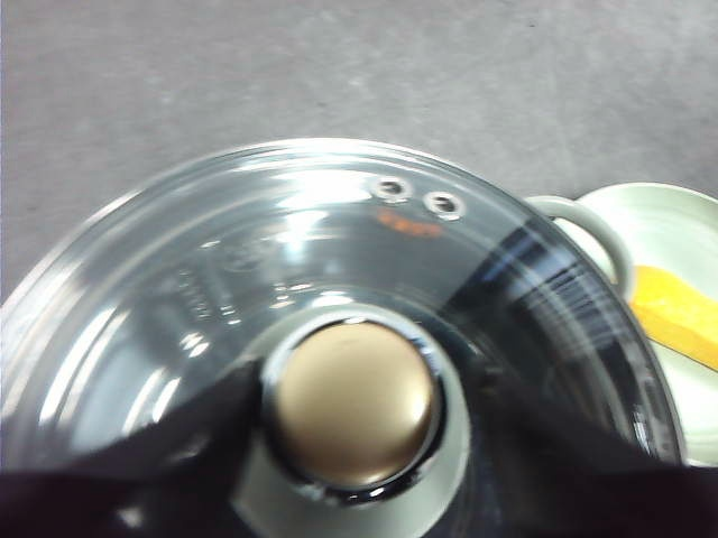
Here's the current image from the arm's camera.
> How much distance separates the camera from the point at x=427, y=435? Measure in cm.
~12.4 cm
> Point to a knob.
x=353, y=405
> Point to the lid.
x=282, y=224
